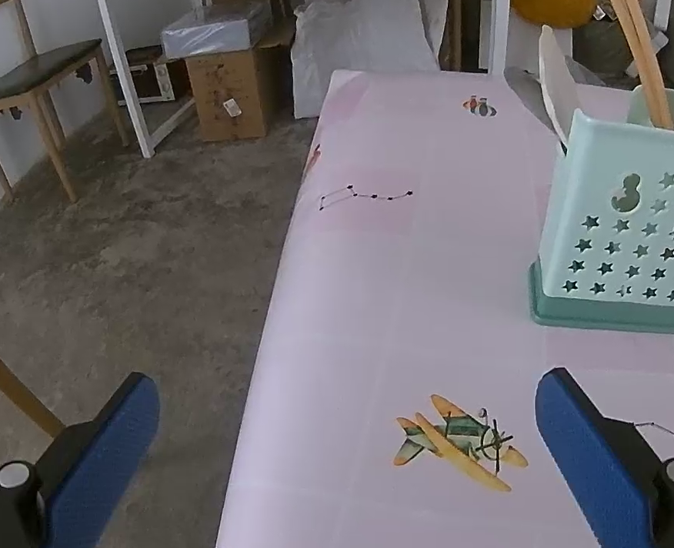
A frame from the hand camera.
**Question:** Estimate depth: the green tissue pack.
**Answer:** no green tissue pack in view

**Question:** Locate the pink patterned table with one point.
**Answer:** (424,295)

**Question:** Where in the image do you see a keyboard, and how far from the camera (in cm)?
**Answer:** not visible

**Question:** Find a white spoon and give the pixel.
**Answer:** (558,79)

